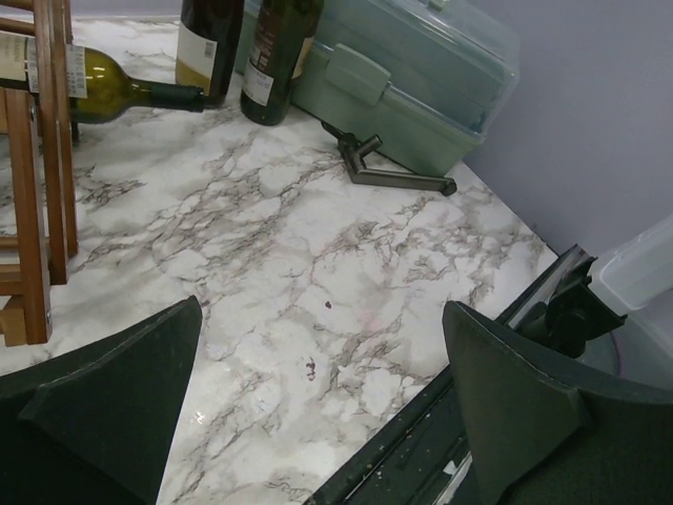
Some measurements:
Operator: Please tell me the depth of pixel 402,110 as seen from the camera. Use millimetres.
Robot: About 611 mm
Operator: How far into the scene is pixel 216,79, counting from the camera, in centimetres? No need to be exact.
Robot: About 56 cm
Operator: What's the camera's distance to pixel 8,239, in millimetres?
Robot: About 366 mm
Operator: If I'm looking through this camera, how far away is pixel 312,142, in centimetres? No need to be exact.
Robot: About 65 cm
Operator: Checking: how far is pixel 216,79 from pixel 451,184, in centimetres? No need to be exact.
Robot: About 40 cm
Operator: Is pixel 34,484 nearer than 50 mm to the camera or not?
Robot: No
